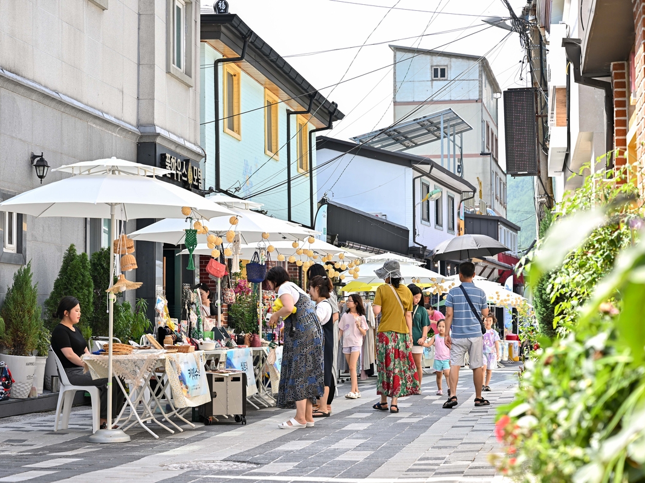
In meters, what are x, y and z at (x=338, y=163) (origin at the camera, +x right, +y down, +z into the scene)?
(0.63, -3.12, 35.87)

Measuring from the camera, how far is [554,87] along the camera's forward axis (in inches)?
570

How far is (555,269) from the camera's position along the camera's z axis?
6.87 metres

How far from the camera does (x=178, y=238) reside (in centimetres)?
1299

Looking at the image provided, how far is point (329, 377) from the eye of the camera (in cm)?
1170

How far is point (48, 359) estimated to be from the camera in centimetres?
1215

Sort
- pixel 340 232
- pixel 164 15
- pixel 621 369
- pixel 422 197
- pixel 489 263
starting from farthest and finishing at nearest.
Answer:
pixel 489 263 > pixel 422 197 > pixel 340 232 > pixel 164 15 > pixel 621 369

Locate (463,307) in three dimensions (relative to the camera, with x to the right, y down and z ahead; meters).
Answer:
(1.84, 0.87, 11.75)

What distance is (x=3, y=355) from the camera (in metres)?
10.9

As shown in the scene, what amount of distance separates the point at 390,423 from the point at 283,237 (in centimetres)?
425

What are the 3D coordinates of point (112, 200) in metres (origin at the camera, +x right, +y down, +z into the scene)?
(-1.97, -0.38, 8.46)

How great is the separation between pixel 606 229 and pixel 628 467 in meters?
3.38

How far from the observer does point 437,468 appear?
22.7 ft

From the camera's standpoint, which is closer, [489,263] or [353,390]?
[353,390]

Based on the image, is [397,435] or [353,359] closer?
[397,435]

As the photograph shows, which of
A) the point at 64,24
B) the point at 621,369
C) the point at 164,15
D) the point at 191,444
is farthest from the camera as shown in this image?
the point at 164,15

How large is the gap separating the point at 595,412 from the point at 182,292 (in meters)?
16.3

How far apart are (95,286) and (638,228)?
979cm

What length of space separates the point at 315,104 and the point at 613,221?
2460 centimetres

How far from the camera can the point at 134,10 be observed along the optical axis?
52.3 feet

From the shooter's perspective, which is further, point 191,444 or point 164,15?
point 164,15

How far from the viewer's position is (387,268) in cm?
1290

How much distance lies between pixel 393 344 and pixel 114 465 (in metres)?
4.88
